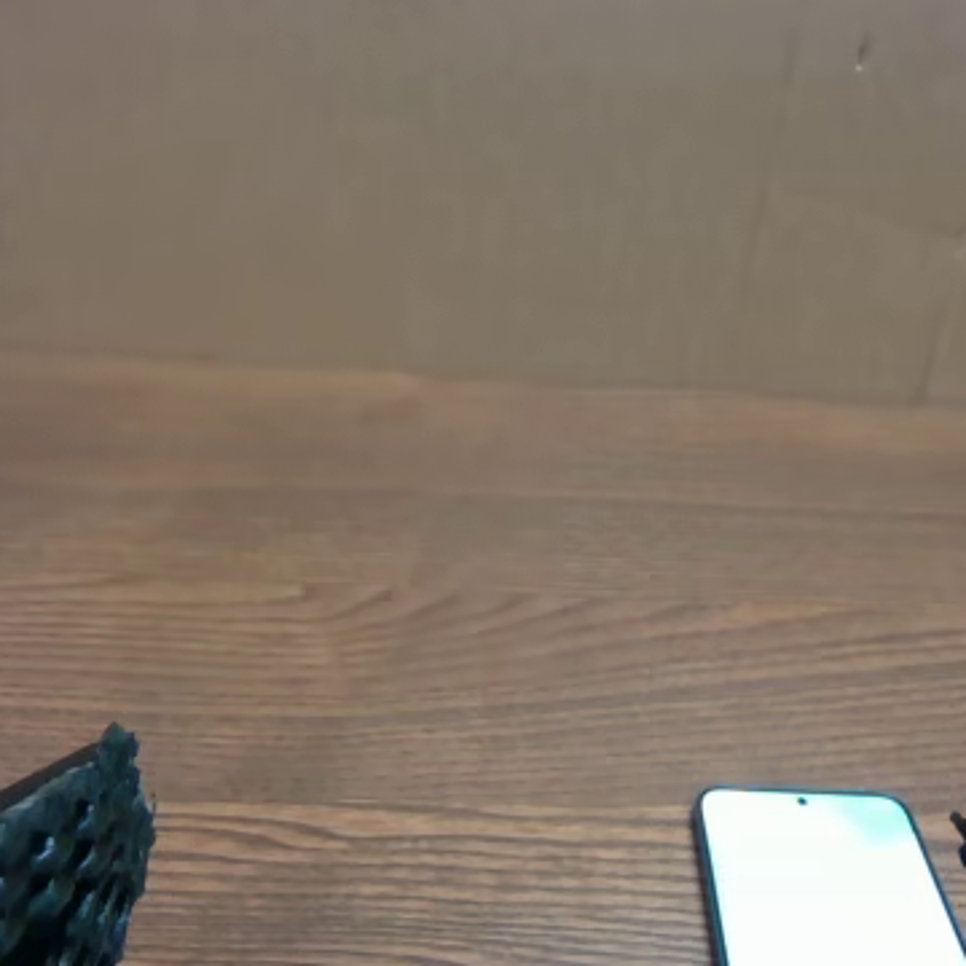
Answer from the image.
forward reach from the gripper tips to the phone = 12.3 centimetres
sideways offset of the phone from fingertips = Right: 8.3 centimetres
